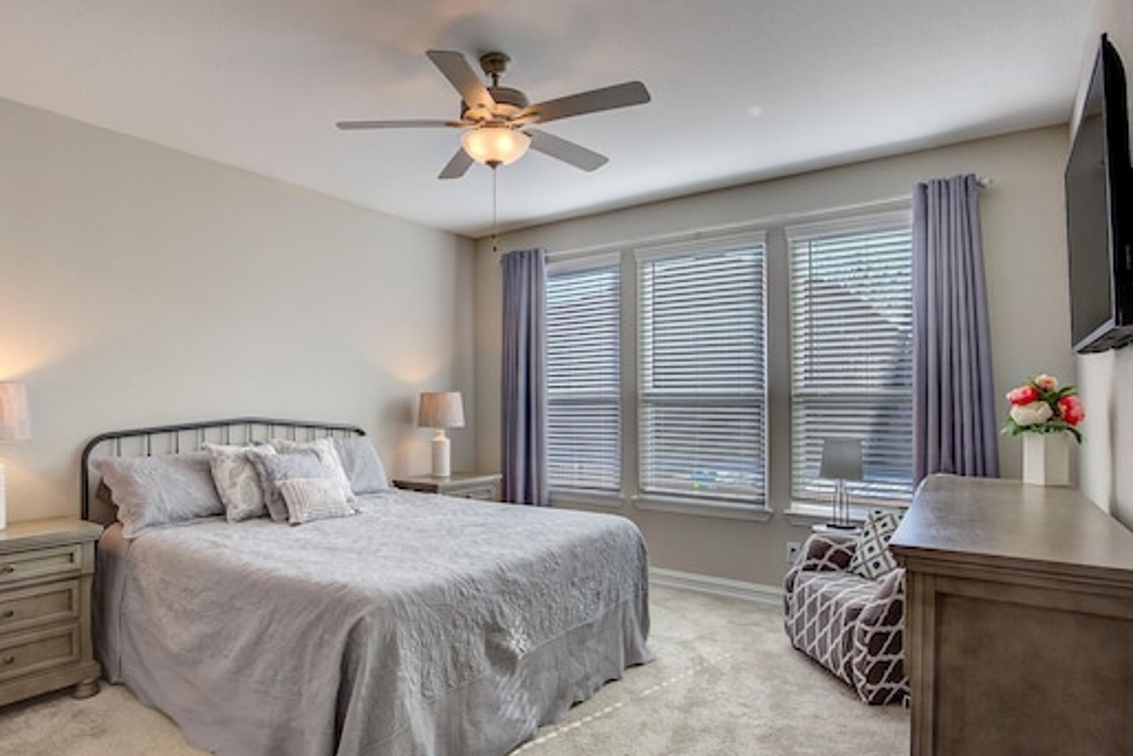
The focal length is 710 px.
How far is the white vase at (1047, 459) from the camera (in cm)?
292.6
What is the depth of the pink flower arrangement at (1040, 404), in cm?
285.9
